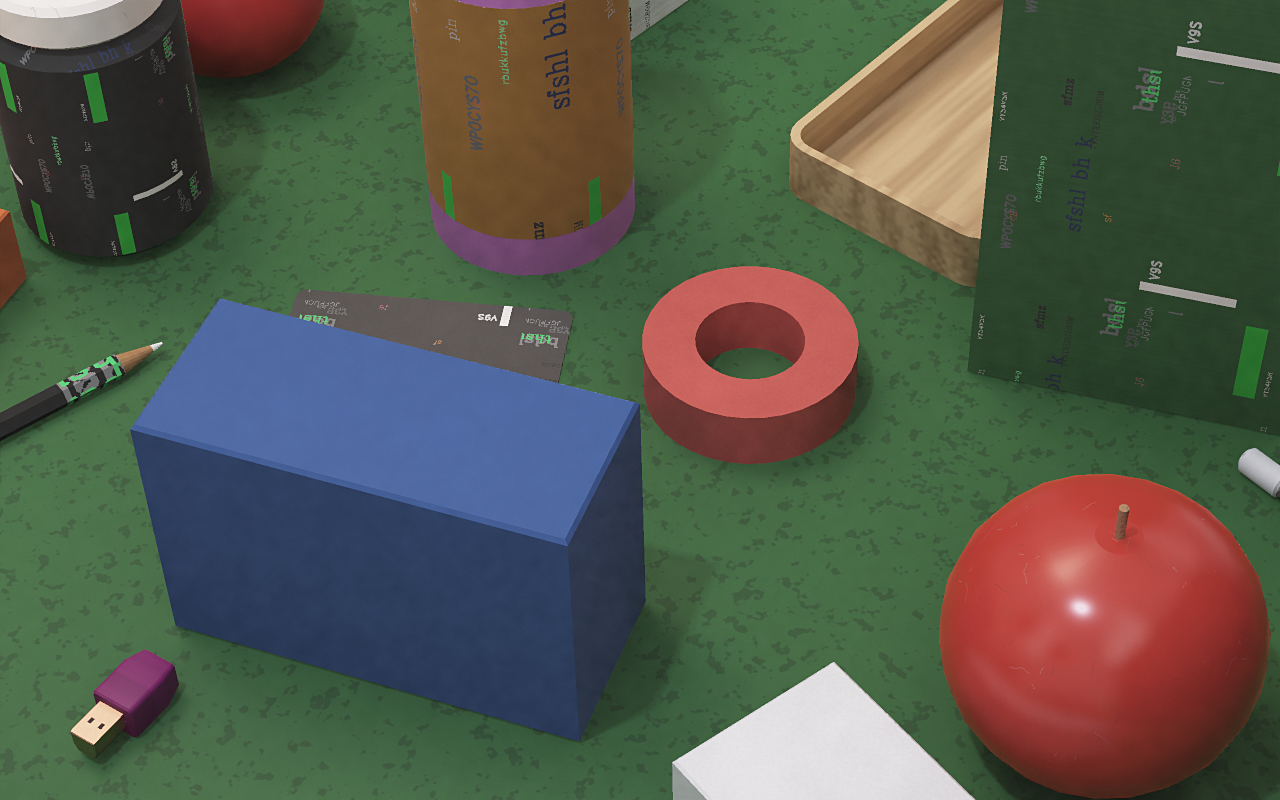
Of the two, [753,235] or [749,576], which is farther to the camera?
[753,235]

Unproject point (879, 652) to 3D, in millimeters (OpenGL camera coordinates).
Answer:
(64, -68, -709)

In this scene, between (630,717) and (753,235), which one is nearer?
(630,717)

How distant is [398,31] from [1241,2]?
336 millimetres

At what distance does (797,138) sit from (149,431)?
255 millimetres

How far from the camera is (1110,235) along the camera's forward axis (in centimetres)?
72.7

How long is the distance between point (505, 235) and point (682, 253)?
2.24 inches

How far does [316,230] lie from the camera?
2.726ft

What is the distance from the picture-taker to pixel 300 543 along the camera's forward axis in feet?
2.20

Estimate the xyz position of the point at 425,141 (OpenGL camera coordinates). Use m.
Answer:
(-0.066, 0.079, -0.805)

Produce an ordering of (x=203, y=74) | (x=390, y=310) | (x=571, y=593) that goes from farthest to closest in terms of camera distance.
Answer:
(x=203, y=74) > (x=390, y=310) > (x=571, y=593)

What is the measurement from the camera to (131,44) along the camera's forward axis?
0.77 metres

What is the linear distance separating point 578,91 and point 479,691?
18.6cm

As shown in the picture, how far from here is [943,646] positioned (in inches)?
26.00

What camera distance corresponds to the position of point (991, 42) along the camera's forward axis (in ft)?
2.90

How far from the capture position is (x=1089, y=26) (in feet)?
2.23

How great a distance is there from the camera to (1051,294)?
0.75 m
